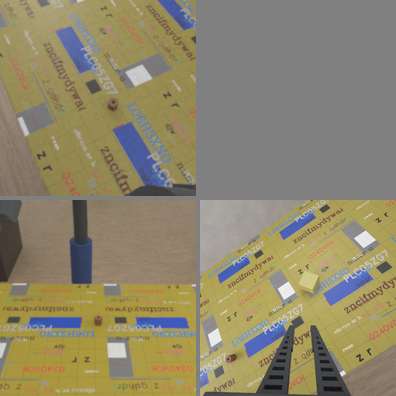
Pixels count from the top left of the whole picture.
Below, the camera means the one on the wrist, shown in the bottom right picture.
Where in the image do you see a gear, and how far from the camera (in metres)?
(230, 358), 0.323 metres

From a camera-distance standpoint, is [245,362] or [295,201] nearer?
[245,362]

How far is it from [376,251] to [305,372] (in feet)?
1.28

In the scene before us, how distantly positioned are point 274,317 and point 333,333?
17.8 centimetres

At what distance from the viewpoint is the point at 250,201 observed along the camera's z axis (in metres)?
0.47

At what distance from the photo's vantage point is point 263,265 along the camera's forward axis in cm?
39.7

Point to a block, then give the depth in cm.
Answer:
(309,282), 30.3 cm

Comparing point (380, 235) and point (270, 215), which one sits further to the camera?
point (270, 215)

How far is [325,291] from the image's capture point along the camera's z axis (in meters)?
0.33

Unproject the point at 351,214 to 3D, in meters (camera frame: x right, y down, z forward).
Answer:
(0.174, -0.273, 0.371)

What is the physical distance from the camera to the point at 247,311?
0.37 metres

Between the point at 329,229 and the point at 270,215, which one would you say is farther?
the point at 270,215

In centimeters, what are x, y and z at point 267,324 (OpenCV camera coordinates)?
(-9.2, 8.2, 34.5)

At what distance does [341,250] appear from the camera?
34.9 centimetres

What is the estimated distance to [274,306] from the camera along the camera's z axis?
0.35 meters

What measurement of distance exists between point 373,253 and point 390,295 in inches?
5.00

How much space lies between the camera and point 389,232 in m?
0.33

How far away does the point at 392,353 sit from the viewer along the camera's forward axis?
76.5 centimetres

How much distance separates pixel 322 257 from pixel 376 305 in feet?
0.67
